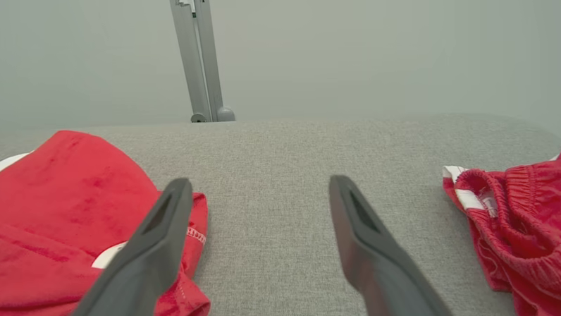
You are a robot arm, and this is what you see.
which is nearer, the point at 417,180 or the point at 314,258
the point at 314,258

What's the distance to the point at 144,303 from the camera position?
around 70 mm

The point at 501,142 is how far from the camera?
around 411 mm

